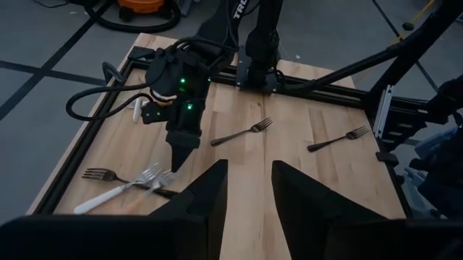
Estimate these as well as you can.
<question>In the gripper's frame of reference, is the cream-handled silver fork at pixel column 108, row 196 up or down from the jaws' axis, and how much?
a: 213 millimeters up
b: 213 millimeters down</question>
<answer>b</answer>
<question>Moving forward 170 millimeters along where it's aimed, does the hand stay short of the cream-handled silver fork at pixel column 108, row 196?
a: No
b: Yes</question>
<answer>b</answer>
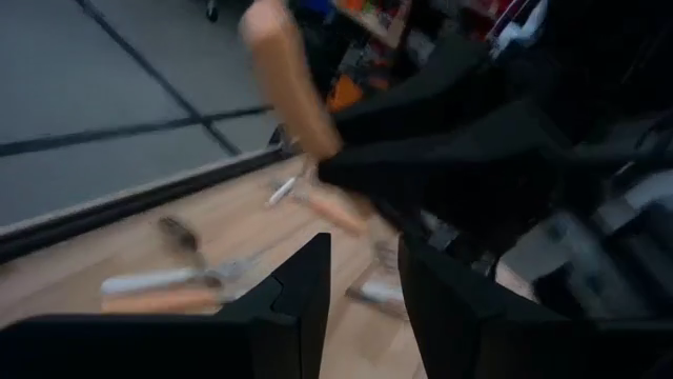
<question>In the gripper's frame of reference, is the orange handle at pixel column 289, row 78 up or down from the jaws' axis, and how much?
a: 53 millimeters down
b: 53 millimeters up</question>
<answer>b</answer>
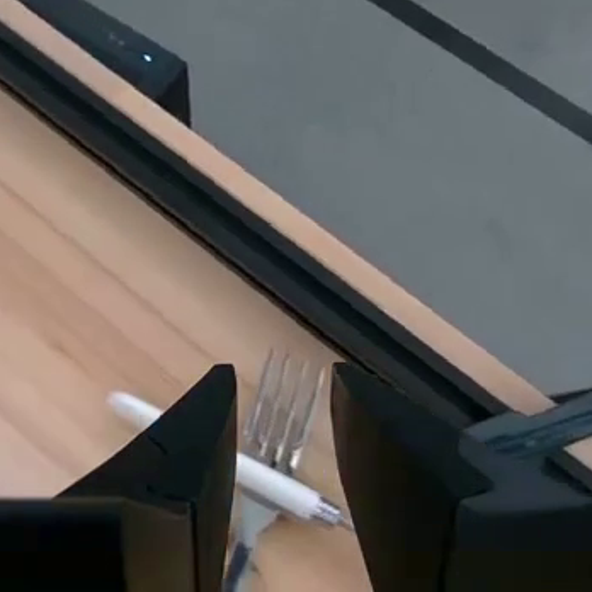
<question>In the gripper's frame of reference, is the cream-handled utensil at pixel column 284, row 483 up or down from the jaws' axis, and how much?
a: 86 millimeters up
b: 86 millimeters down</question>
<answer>b</answer>
